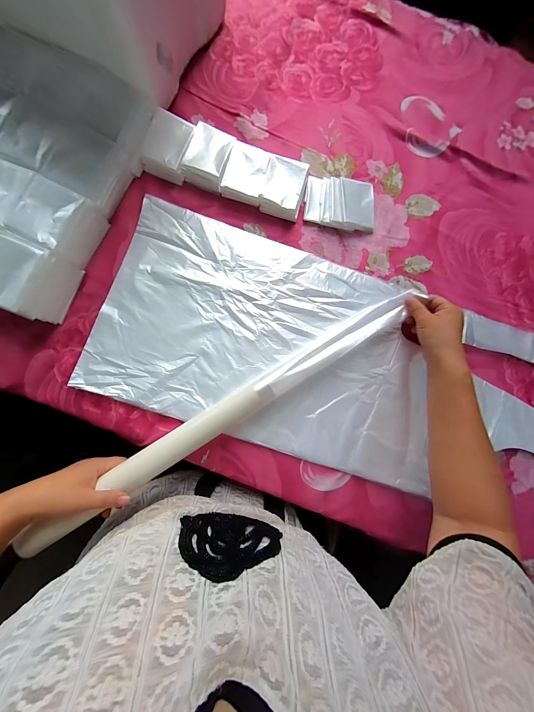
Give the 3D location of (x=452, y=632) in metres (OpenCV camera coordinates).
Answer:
(0.144, 0.215, 0.201)

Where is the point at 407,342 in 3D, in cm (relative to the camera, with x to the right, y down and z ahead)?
(22.7, -2.1, 41.8)

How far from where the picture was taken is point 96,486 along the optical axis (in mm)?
328

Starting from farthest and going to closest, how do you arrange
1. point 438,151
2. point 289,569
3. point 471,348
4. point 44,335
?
point 438,151 > point 471,348 > point 44,335 > point 289,569

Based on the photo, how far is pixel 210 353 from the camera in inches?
15.61

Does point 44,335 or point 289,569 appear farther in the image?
point 44,335

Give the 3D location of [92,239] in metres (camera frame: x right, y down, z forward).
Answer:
(-0.259, -0.174, 0.385)

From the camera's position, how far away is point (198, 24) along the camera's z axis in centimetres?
42.0

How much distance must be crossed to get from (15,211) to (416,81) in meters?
0.705

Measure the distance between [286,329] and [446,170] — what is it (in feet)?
1.384

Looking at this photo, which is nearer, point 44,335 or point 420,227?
point 44,335

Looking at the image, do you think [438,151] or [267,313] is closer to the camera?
[267,313]

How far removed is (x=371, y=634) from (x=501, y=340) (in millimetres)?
457

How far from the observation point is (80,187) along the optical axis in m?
0.356

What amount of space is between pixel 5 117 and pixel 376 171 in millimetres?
559

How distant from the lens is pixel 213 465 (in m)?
0.386

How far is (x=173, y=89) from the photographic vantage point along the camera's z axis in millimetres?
424

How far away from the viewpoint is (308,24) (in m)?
0.480

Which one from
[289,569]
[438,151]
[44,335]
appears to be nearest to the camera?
[289,569]

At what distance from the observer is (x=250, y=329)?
1.326 feet

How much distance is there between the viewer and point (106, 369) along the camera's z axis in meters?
0.377

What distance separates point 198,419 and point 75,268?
11.28 inches

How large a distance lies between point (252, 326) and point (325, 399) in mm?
159
